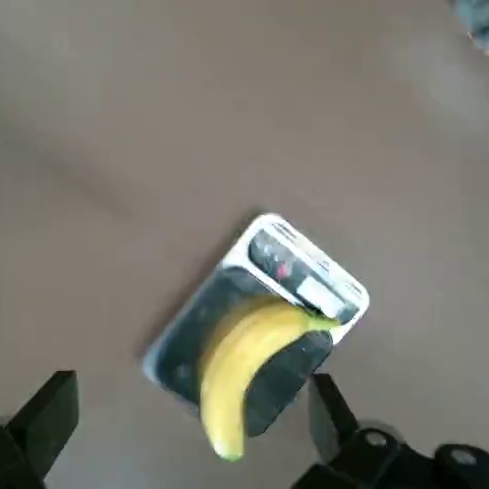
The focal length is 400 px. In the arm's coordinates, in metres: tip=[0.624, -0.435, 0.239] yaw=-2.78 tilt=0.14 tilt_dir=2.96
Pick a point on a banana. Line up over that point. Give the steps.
Banana: pixel (259, 328)
Going straight down, the gripper lands at: (182, 253)
Gap right in the picture ~ 0.063 m
Gap up in the picture ~ -0.055 m
Picture right, in the arm's axes = (cos(yaw), sin(yaw)) = (cos(-2.78), sin(-2.78)) = (-0.935, -0.354)
Picture up, in the arm's axes = (-sin(yaw), cos(yaw)) = (0.354, -0.935)
Move = gap right * picture right + gap up * picture up = 0.063 * (-0.935, -0.354) + (-0.055) * (0.354, -0.935) = (-0.078, 0.029) m
Target = tip + move = (0.624, -0.435) + (-0.078, 0.029) = (0.546, -0.406) m
Distance to move = sqrt((-0.078)**2 + 0.029**2) = 0.083 m
Lined up before moving (within 0.02 m)? 0.083 >= 0.02, so no
